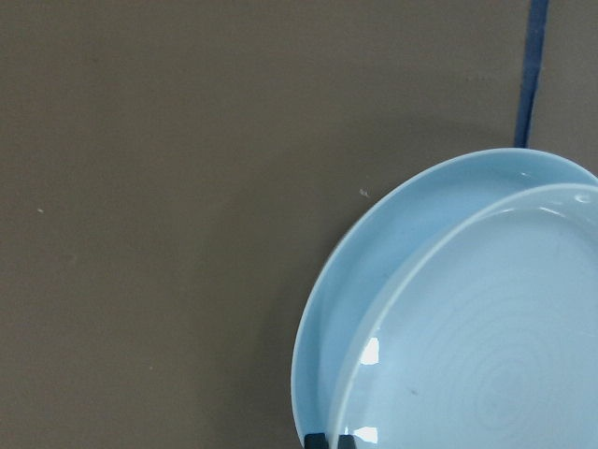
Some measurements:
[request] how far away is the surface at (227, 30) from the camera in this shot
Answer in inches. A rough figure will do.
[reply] 6in
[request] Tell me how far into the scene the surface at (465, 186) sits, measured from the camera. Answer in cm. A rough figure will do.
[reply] 19cm
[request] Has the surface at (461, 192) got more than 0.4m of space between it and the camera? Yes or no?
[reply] No
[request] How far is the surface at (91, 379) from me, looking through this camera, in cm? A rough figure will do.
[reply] 18cm
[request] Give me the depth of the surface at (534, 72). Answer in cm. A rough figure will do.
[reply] 20cm
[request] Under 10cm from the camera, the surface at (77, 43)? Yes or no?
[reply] No
